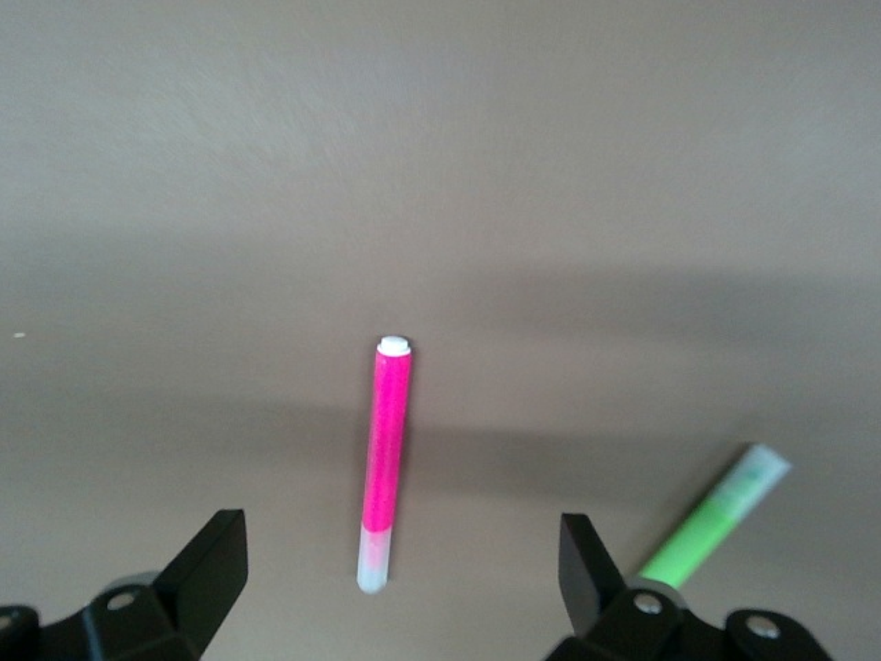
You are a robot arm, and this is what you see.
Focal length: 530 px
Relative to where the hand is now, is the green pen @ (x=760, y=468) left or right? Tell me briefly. With the gripper as reference, the green pen @ (x=760, y=468) sits to the right.
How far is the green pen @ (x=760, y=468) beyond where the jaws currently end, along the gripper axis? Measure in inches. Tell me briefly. The approach-axis offset between the TCP and the green pen @ (x=760, y=468) is 3.2 in.
